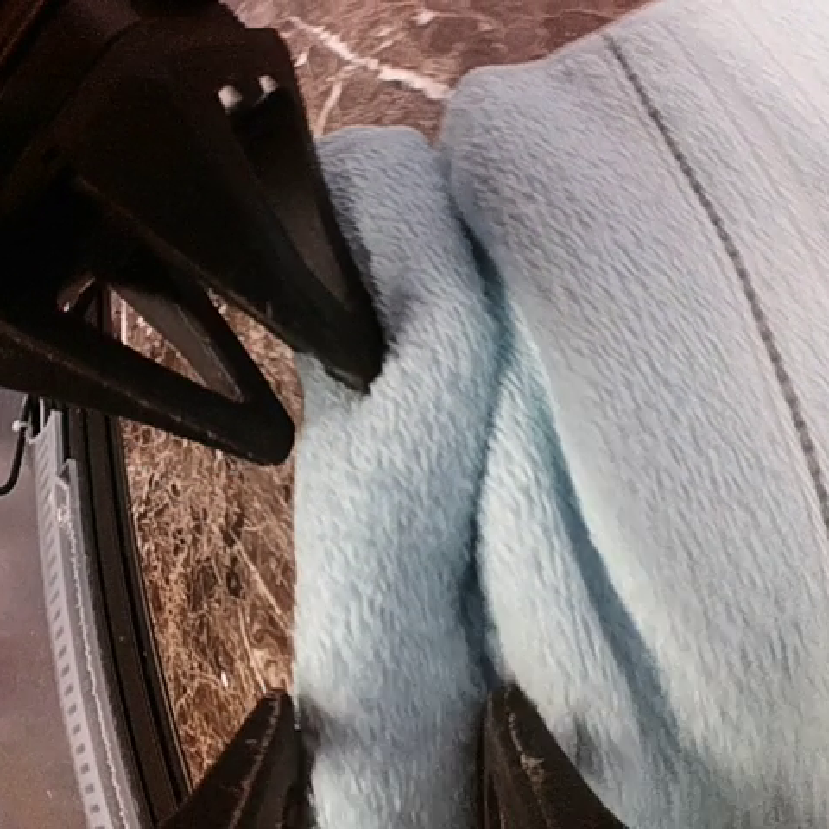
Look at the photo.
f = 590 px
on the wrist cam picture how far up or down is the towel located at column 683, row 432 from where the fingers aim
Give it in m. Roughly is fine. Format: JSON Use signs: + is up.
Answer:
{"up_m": 0.05}
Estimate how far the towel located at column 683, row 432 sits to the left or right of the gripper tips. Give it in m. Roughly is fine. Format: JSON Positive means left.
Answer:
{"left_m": -0.05}
